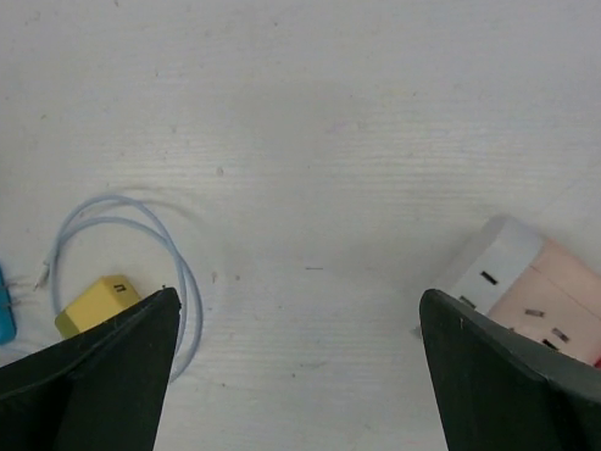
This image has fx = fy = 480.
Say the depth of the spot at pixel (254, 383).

292 mm

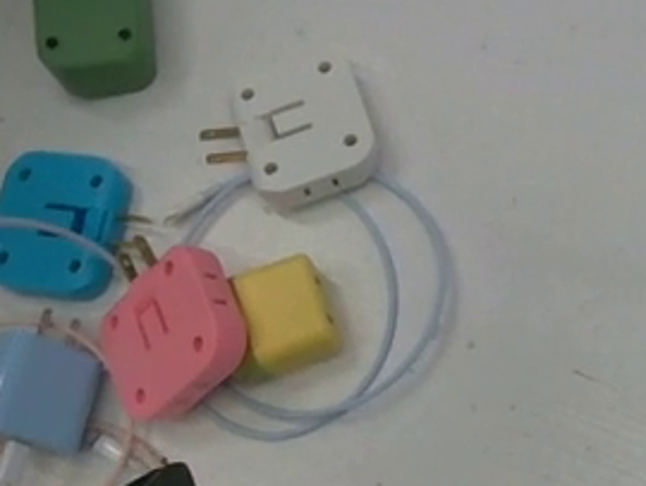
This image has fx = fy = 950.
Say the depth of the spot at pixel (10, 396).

383 mm

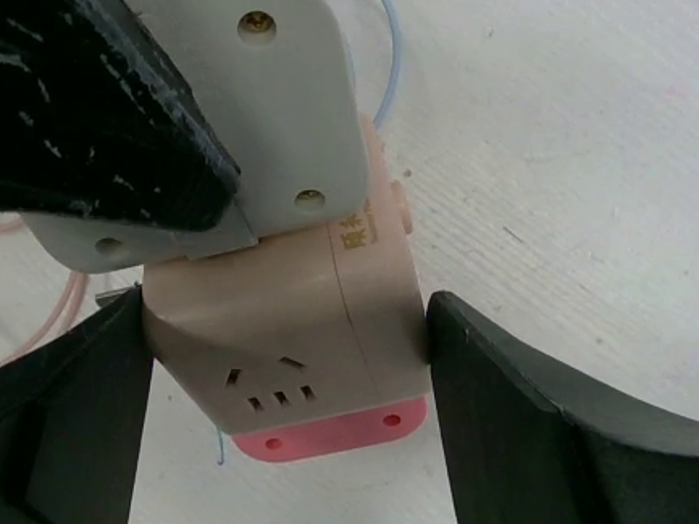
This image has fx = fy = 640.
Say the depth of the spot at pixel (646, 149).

255 mm

